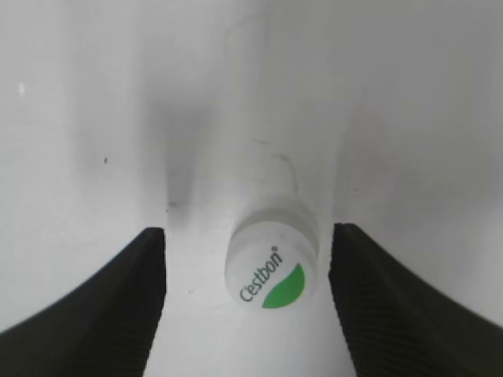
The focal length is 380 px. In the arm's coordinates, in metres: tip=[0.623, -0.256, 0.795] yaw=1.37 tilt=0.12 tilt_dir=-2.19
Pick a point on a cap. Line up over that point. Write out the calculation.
Cap: at (271, 267)
Going straight down, the gripper lands at: (249, 255)
Offset right in the picture ≈ 0.008 m
Offset up in the picture ≈ -0.004 m
Picture right, in the arm's axes = (cos(yaw), sin(yaw)) = (cos(1.37), sin(1.37)) = (0.199, 0.980)
Picture up, in the arm's axes = (-sin(yaw), cos(yaw)) = (-0.980, 0.199)
Move = offset right * picture right + offset up * picture up = 0.008 * (0.199, 0.980) + (-0.004) * (-0.980, 0.199) = (0.006, 0.007) m
New position = tip + move = (0.623, -0.256) + (0.006, 0.007) = (0.629, -0.249) m
Length of the move = sqrt(0.006^2 + 0.007^2) = 0.009 m
Lined up before the move (within 0.02 m)? 0.009 < 0.02, so yes
